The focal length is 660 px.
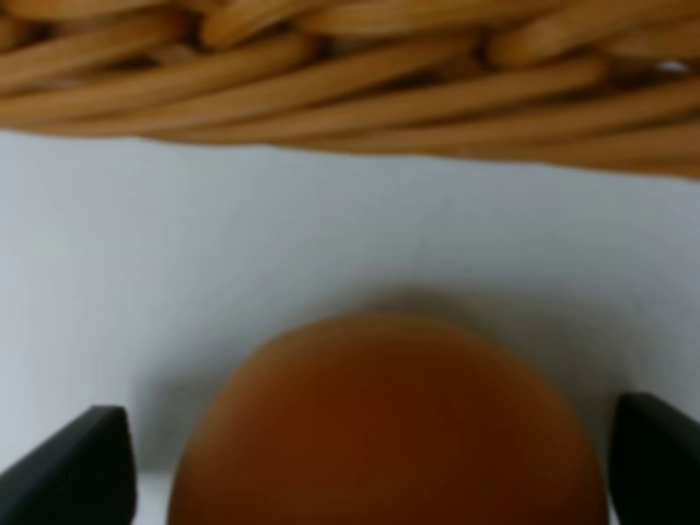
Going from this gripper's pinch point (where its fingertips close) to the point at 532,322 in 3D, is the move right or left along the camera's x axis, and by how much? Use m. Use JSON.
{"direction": "right", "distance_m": 0.029}

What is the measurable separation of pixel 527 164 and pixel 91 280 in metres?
0.084

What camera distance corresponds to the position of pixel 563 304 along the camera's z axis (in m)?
0.122

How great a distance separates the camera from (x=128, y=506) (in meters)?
0.117

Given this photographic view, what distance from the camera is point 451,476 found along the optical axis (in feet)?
0.286

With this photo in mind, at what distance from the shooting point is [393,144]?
116mm

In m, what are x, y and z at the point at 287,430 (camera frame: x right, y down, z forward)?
(-0.009, 0.023, 0.092)

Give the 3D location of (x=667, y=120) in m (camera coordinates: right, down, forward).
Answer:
(0.054, -0.025, 0.112)

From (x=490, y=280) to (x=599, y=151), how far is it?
0.029 metres

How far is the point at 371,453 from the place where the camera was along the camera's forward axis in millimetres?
88

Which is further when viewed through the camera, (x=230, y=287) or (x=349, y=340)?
(x=230, y=287)

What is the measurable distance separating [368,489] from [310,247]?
50 millimetres

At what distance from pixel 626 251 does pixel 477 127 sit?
36 mm

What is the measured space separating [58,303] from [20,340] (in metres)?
0.010

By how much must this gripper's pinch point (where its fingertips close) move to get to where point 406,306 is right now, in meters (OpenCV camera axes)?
(0.006, -0.023, 0.004)

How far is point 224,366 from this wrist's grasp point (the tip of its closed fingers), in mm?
31

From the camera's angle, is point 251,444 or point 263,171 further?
point 263,171

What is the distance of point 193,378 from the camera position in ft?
0.415

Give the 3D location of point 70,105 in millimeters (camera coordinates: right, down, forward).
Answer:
(-48, -28, 114)

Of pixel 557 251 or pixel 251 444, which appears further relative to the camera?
pixel 557 251

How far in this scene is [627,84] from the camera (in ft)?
0.374

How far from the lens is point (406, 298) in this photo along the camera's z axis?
0.124 m

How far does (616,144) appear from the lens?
11.4 cm

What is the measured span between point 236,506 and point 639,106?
89mm
